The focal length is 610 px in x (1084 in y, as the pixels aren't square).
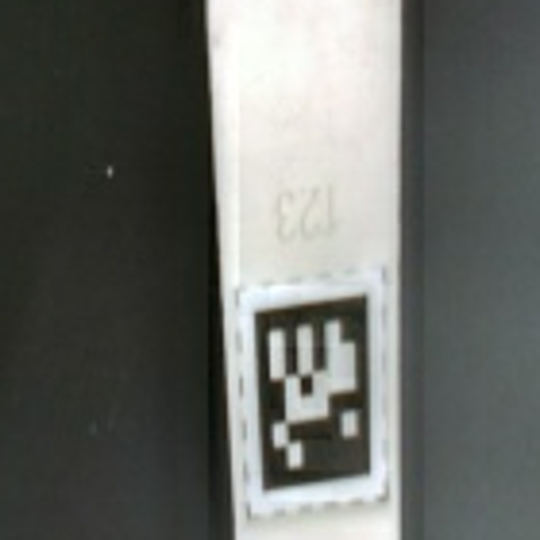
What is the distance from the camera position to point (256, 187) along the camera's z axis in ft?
0.33

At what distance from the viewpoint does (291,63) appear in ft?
0.32

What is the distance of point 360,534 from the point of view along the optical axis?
0.369 ft

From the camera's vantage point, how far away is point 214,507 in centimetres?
14.2

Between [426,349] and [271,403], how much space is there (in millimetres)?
46

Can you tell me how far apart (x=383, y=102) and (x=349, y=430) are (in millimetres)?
33

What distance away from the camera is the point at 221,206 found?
0.337 feet

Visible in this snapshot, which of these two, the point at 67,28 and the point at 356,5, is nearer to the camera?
the point at 356,5

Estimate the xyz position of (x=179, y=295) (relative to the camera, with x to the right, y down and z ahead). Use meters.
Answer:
(-0.020, 0.003, 0.133)

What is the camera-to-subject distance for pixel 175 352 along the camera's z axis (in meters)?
0.14

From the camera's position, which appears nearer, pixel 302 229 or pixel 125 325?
pixel 302 229

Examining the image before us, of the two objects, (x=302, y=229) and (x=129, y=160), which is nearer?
(x=302, y=229)

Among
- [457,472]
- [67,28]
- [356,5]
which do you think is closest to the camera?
[356,5]

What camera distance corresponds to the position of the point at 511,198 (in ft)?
0.44

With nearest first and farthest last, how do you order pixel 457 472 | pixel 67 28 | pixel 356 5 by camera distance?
pixel 356 5, pixel 67 28, pixel 457 472

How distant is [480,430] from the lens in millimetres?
143

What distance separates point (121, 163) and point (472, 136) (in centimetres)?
7.4

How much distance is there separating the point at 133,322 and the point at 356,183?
0.185 ft

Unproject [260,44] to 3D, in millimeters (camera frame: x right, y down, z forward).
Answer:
(-2, -20, 98)

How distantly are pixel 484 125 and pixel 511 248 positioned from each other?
17mm

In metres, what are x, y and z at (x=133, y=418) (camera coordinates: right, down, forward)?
(-0.031, 0.019, 0.137)

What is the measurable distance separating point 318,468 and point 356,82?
0.128 ft

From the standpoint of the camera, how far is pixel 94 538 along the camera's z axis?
0.14 metres
